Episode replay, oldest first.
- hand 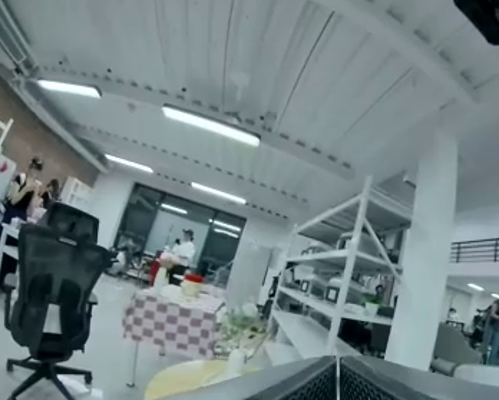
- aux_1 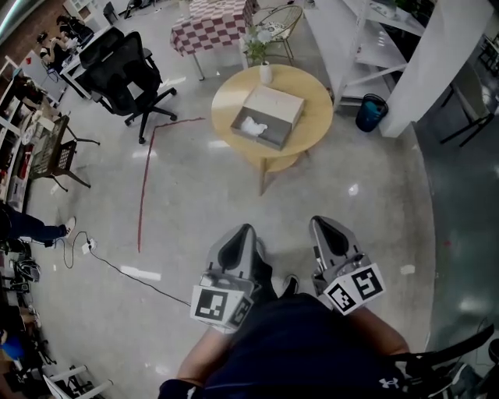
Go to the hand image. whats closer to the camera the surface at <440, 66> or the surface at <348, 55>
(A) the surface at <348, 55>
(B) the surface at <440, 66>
B
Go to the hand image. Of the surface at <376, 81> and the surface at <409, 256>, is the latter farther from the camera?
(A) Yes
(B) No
B
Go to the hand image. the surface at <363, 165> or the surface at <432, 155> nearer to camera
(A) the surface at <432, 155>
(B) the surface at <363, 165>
A
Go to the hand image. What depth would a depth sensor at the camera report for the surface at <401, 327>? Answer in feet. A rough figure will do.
3 feet
